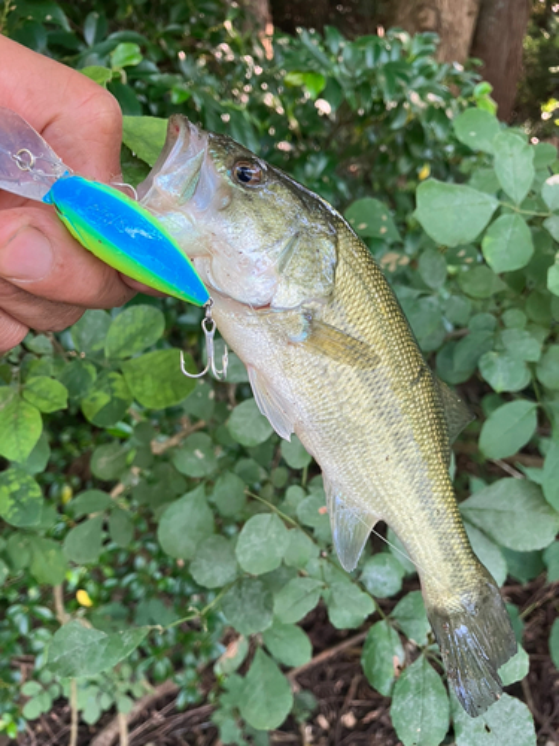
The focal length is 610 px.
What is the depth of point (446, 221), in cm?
31.5
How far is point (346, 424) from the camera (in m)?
0.270
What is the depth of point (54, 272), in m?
0.220
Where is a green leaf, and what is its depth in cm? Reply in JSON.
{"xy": [90, 649], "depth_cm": 27.3}
